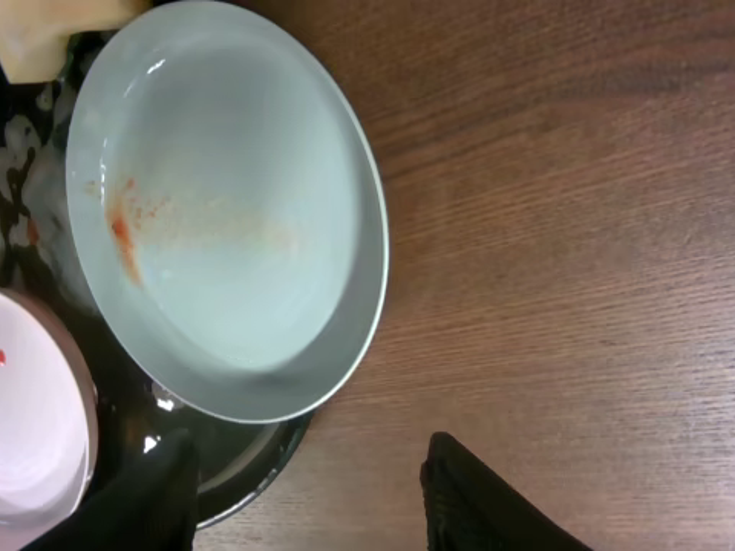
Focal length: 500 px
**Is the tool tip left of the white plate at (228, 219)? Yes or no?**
no

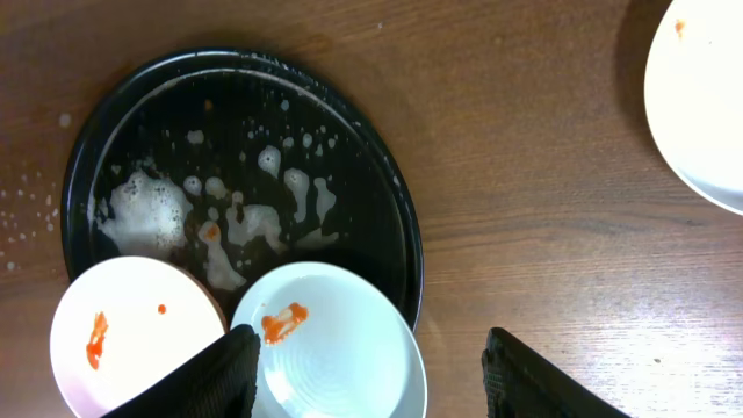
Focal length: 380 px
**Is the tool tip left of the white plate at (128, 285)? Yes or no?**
no

